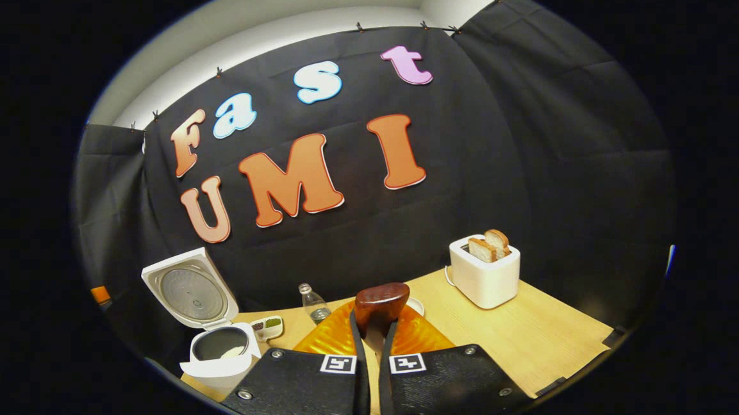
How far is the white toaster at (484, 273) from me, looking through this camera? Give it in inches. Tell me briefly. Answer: The estimated depth of the white toaster at (484, 273) from the camera is 15 in.
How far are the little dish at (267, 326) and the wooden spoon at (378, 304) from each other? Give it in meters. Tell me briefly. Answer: distance from the little dish at (267, 326) to the wooden spoon at (378, 304) is roughly 0.74 m
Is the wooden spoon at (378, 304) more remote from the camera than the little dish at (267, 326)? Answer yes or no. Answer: no
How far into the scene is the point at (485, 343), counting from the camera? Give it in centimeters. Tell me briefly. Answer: The point at (485, 343) is at a depth of 29 cm.
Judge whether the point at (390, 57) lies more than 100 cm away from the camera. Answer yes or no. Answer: no
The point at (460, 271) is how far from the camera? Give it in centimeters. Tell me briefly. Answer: Relative to the camera, the point at (460, 271) sits at a depth of 51 cm.
